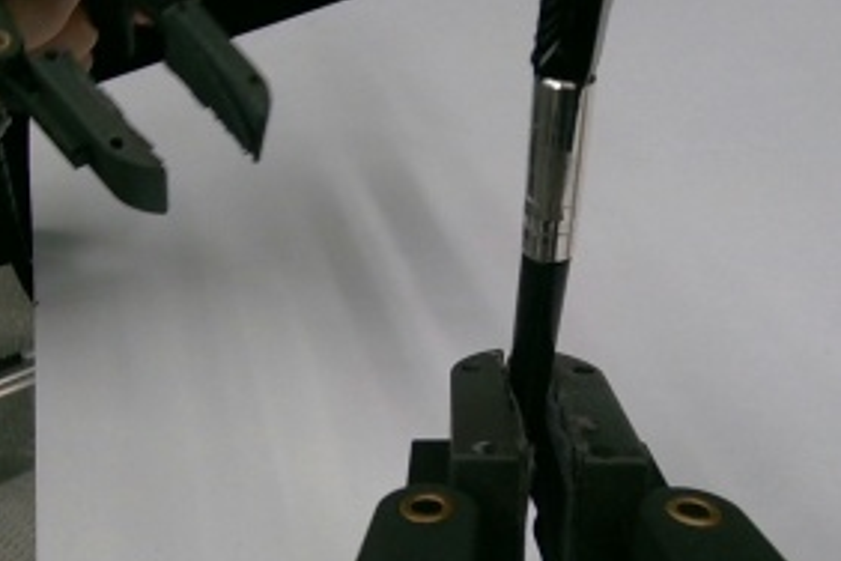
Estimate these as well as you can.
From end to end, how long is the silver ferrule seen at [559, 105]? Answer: Roughly 21 mm.
